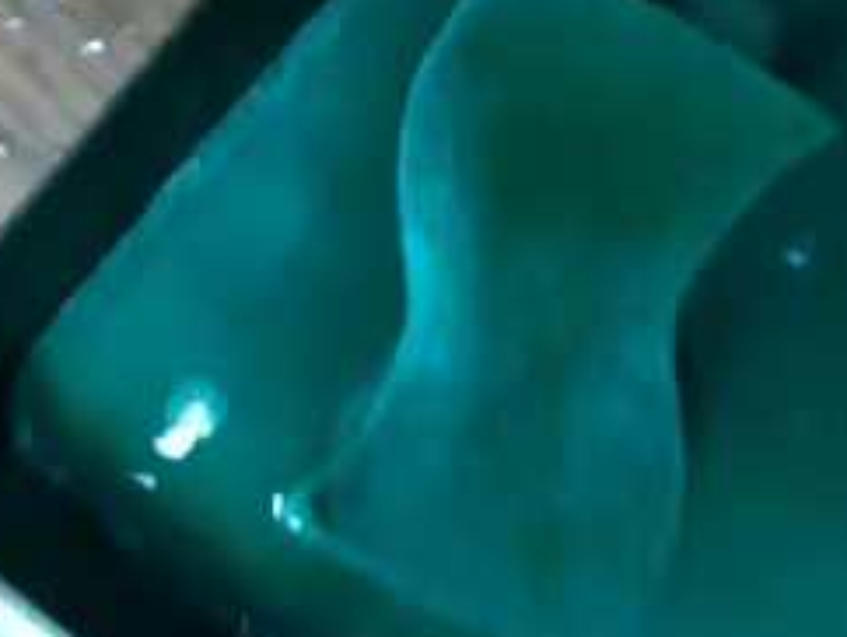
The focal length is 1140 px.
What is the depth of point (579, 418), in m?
0.215
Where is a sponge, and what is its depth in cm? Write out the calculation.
Location: (596, 138)
Opposite edges: (431, 610), (660, 8)
Apparent size = √((660 - 431)² + (610 - 8)²) = 644 px
Physical size ≈ 11.9 cm
Distance from the camera = focal length · physical size / apparent size = 1140 · 11.9 / 644 = 21.1 cm
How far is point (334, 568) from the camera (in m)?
0.237
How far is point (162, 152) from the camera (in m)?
0.215
